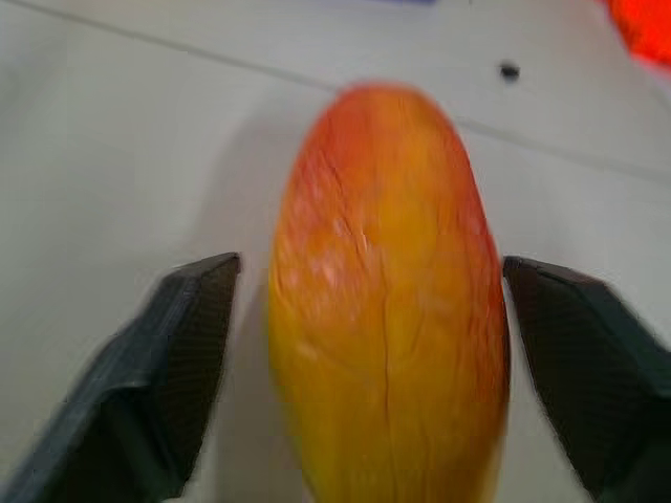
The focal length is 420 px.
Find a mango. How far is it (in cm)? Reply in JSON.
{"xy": [390, 353], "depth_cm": 6.4}
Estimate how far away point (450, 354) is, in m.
0.07
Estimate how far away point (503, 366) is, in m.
0.07
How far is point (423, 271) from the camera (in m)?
0.07
